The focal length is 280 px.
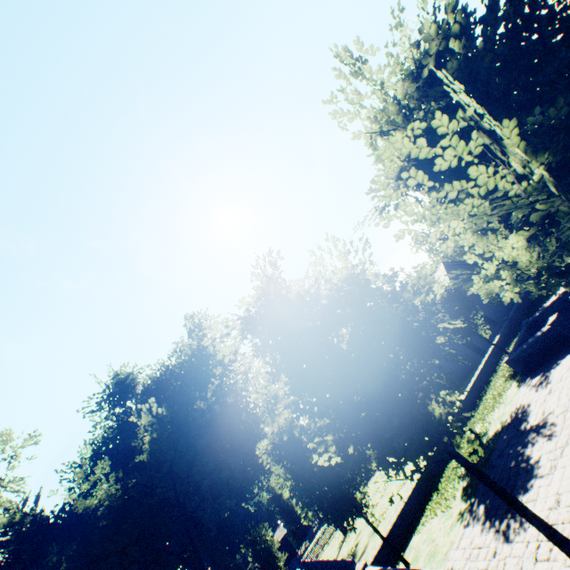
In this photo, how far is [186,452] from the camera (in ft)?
83.6

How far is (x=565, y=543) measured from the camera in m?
4.93

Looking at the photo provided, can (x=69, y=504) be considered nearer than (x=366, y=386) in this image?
No

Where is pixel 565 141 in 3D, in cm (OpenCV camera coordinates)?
(183, -93, 185)

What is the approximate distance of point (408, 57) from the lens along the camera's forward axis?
12.5 ft

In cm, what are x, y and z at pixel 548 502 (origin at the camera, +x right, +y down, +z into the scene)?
(631, 522, 683)

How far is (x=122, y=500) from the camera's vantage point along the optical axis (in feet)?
72.2

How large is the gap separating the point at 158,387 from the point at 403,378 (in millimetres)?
39426

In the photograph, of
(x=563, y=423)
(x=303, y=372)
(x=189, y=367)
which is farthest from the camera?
(x=189, y=367)

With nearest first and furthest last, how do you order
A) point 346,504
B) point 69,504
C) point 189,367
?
point 346,504 < point 69,504 < point 189,367

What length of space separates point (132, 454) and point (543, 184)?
1897 inches

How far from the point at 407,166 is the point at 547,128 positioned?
144 cm

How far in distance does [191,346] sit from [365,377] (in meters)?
40.5

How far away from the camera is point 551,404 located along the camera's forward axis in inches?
383

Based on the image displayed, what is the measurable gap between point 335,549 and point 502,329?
25.7 metres

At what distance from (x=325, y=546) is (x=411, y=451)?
40541mm

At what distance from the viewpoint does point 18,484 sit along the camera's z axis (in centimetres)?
2202

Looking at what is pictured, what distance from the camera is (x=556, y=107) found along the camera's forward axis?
163 cm

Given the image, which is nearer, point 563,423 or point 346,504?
point 563,423

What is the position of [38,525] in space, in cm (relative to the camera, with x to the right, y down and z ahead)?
(-2284, 2227, 2644)

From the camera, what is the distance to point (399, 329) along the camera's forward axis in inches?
263

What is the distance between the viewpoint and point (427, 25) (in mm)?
2514

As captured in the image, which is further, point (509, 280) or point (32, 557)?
point (32, 557)
